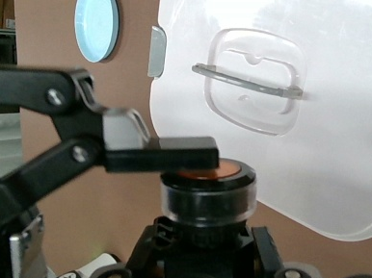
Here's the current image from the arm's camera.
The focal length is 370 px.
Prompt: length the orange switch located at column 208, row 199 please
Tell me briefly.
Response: I make the orange switch located at column 208, row 199 about 3.5 cm.

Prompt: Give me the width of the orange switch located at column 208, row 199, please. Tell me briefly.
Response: That'd be about 2.0 cm.

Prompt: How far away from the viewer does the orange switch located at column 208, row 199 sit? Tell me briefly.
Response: It's 12.3 cm away.

